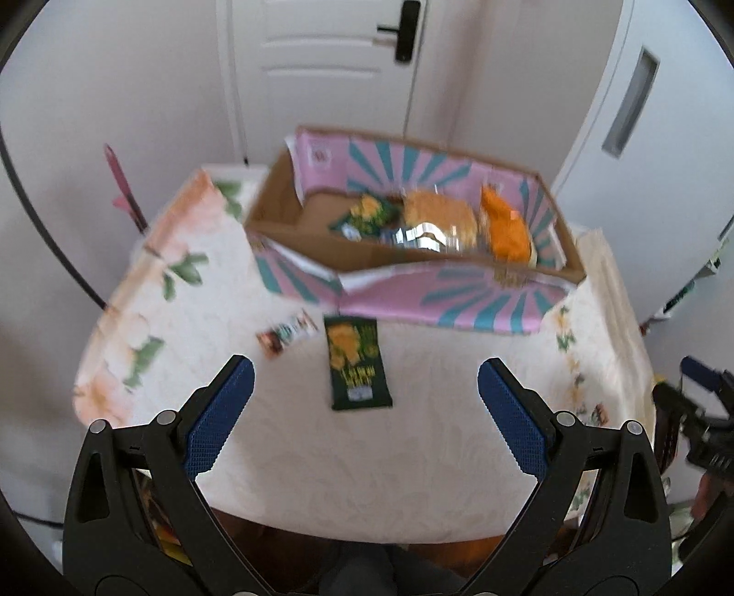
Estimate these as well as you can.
the spot at (x=135, y=291) ↔ the box near (x=294, y=238) distance (cm): 24
the green packet near (x=357, y=366) ↔ the spot at (x=416, y=476) distance (cm): 11
the spot at (x=303, y=176) ↔ the spot at (x=496, y=281) distance (cm): 26
the spot at (x=243, y=137) ↔ the spot at (x=158, y=129) distance (cm): 52
nearer the camera, the box near (x=294, y=238) or the green packet near (x=357, y=366): box
the spot at (x=158, y=129) depth from viewpoint (cm): 66
